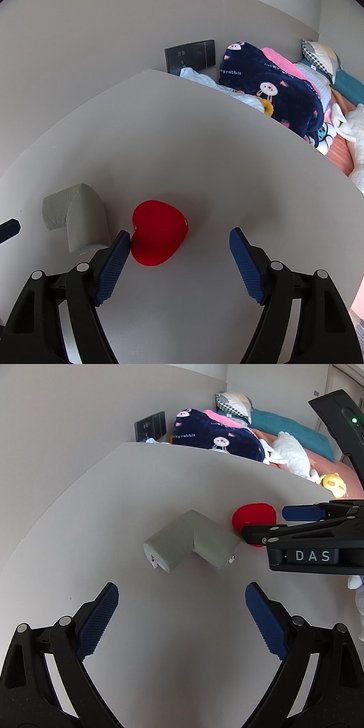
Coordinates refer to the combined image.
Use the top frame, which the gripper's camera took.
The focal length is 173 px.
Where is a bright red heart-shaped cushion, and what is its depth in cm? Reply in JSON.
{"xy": [158, 233], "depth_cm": 11.5}
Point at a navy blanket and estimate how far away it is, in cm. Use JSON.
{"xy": [269, 84], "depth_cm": 29.9}
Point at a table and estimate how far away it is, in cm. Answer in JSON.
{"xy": [179, 145], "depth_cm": 18.2}
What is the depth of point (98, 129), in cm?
21.4
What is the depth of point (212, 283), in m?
0.113
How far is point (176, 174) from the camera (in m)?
0.164
